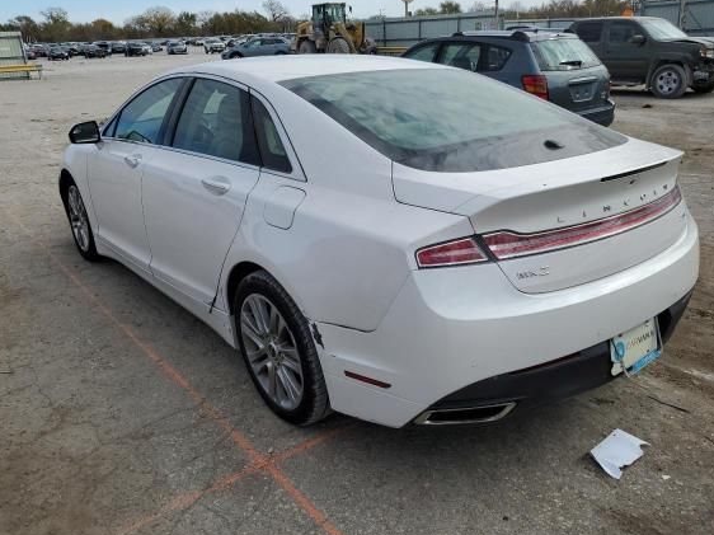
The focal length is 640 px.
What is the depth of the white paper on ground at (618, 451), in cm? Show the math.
Edge pixels: (639, 438), (605, 473)
True span ≈ 20.3 cm
Span in the image = √((639 - 605)² + (473 - 438)²) = 49 px
Distance = focal length × true span / span in the image = 640 × 20.3 / 49 = 265.1 cm
